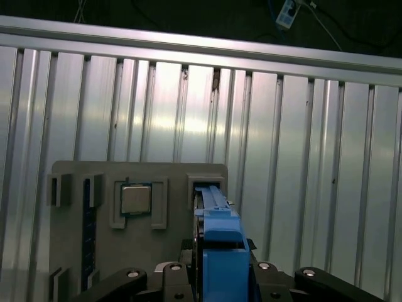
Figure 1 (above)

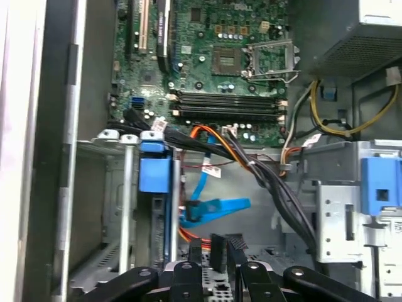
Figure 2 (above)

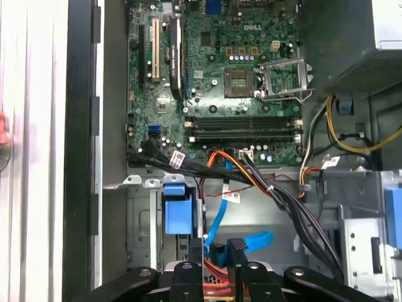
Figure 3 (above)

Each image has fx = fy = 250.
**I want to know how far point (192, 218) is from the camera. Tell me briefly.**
20.7 centimetres or so.

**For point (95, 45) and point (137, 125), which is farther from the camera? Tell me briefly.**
Probably point (137, 125).

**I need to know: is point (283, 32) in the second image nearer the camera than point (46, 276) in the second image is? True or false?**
False.

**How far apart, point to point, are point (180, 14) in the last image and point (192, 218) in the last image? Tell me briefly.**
Close to 23.7 centimetres.

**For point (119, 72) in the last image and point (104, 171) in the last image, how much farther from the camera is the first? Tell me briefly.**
Around 9.4 centimetres deeper.

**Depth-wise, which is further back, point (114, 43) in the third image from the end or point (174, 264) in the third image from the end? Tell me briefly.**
Probably point (114, 43) in the third image from the end.

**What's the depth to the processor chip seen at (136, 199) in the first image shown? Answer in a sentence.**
The depth is 28.5 centimetres.

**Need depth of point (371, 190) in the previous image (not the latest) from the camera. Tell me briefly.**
Maybe 19.3 centimetres.

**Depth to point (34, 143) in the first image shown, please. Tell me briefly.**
Estimated at 30.0 centimetres.

